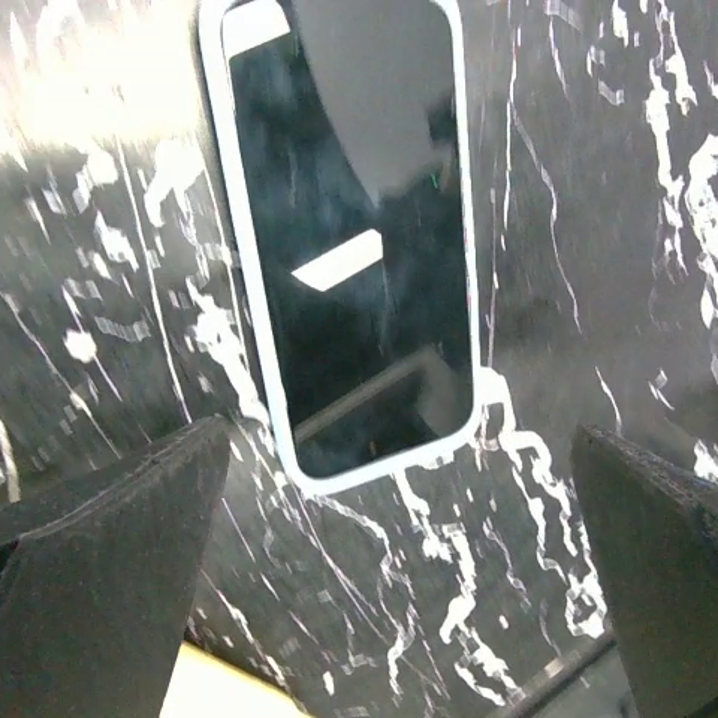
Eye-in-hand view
The TCP must translate sideways to align with the phone seen at (338, 97), by two centimetres left.
The gripper's remaining advance to be level with the phone seen at (338, 97) is eight centimetres.
